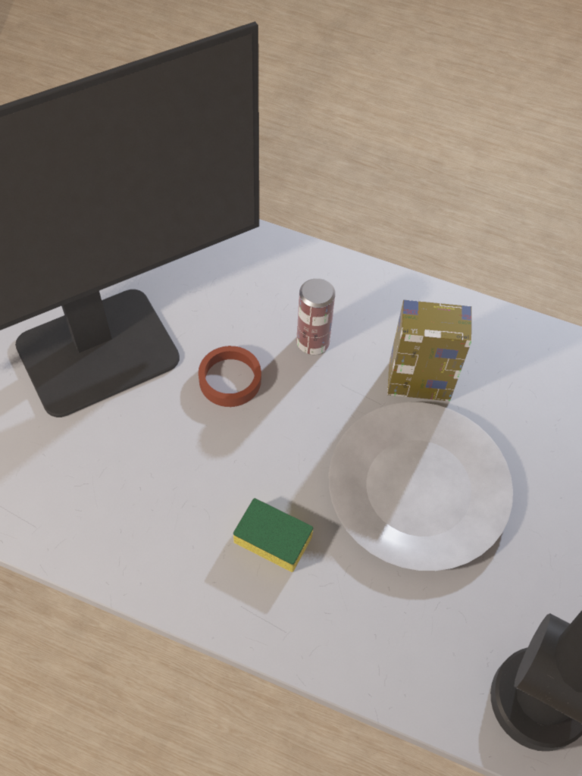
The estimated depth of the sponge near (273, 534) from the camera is 1.20 meters.
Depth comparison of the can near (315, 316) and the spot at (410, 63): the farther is the spot at (410, 63).
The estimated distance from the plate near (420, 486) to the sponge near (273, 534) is 0.23 meters.
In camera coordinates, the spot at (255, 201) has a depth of 1.28 meters.
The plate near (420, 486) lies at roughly 1.28 meters from the camera.
